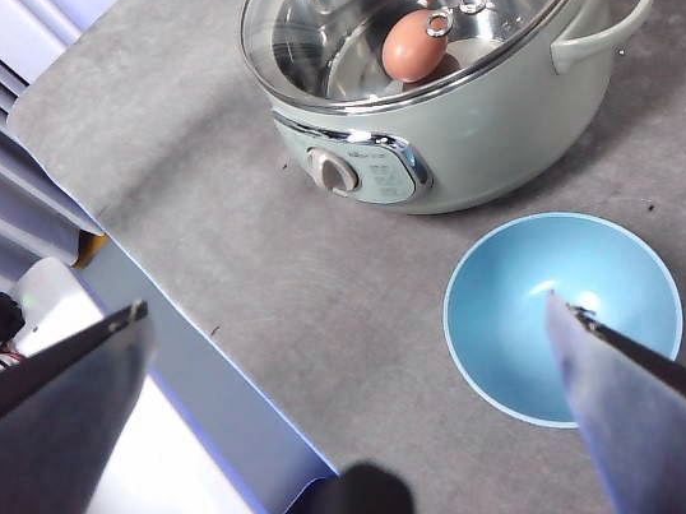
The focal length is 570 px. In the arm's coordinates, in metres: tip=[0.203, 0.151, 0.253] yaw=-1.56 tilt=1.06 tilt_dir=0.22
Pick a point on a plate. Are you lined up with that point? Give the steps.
Plate: at (499, 323)
Going straight down, the gripper lands at: (501, 508)
Gap right in the image ≈ 0.016 m
Gap up in the image ≈ 0.097 m
Image right, in the arm's axes = (cos(yaw), sin(yaw)) = (cos(-1.56), sin(-1.56)) = (0.011, -1.000)
Image up, in the arm's axes = (-sin(yaw), cos(yaw)) = (1.000, 0.011)
Move = gap right × image right + gap up × image up = 0.016 × (0.011, -1.000) + 0.097 × (1.000, 0.011) = (0.097, -0.015) m
Goal = tip + move = (0.203, 0.151) + (0.097, -0.015) = (0.300, 0.136) m
Distance to move = √(0.097² + (-0.015)²) = 0.098 m
Lined up (within 0.02 m)? 0.098 ≥ 0.02, so no
